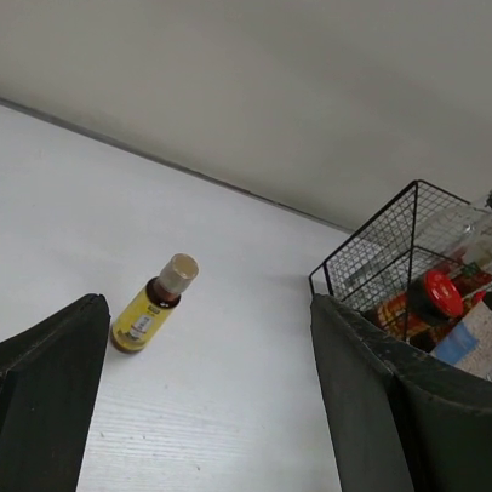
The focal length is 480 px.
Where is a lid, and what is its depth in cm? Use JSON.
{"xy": [179, 272], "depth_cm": 42.7}
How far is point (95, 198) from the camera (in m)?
0.63
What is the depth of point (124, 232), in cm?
62.2
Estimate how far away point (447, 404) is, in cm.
6.4
